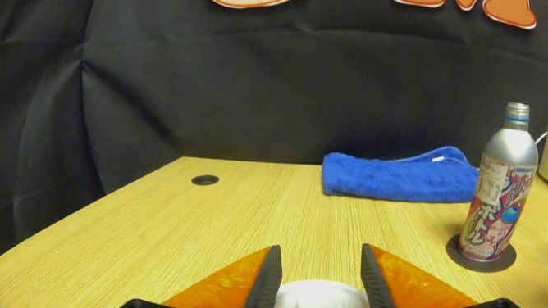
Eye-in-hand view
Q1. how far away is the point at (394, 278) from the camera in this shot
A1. 99 mm

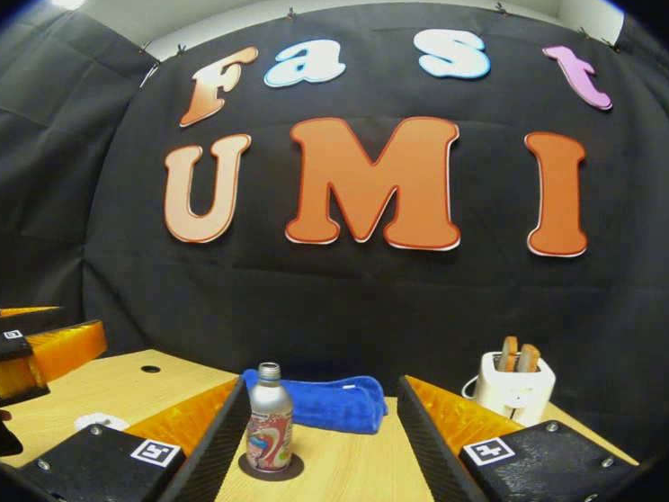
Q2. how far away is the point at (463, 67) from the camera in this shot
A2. 494 mm

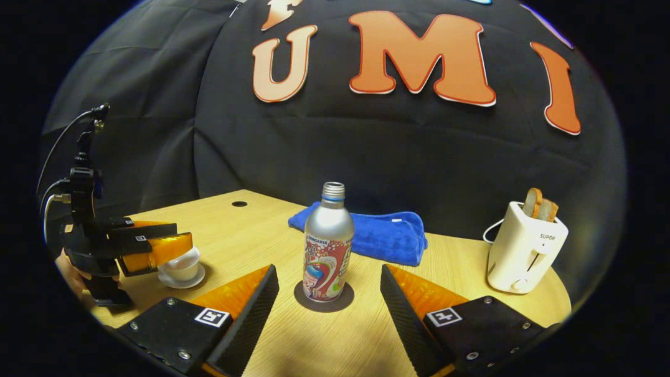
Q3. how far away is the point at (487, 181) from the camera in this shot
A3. 362 mm

